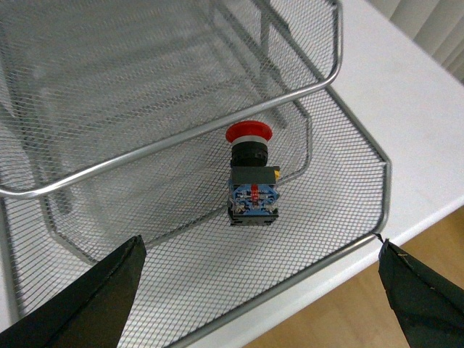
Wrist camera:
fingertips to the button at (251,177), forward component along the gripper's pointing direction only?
4.4 in
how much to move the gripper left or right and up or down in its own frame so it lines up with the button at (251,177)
right: 0.2 in, down: 1.5 in
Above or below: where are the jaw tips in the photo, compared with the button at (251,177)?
below
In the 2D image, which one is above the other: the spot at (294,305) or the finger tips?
the finger tips
